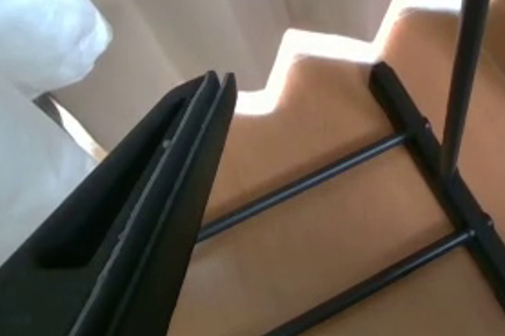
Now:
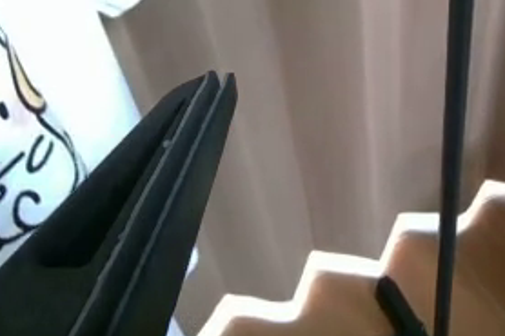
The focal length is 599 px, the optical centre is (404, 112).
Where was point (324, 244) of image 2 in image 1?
[302, 21]
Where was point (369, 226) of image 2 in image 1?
[360, 0]
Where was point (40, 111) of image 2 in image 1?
out of view
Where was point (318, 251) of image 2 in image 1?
[296, 30]
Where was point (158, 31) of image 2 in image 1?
out of view
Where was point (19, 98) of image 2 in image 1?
out of view
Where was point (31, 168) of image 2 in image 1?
out of view
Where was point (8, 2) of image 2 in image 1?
out of view
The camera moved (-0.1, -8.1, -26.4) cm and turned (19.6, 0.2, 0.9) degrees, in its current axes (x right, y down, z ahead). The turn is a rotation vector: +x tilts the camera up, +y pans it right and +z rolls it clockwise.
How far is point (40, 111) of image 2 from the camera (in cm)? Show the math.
Same point in image 1: out of view, so can't triangulate
Estimated depth ≈ 43.6 cm
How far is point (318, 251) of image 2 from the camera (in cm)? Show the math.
Same point in image 1: (296, 30)
Lens distortion: small
Corrected for the turn = (296, 30) rotated by (-19.6, -0.2, -0.9) degrees = (293, 239)
Disparity in x = 293 - 318 = -25 px
Pixels from centre = 293 - 404 = -111 px
Depth = (focal length × move right - pixels from centre × move ahead) / disparity = (599 × (-0.1) - (-111) × (-26.4)) / (-25) = (-59.9 - 2930.4) / (-25) = -2990.3 / (-25) = 119.6 cm
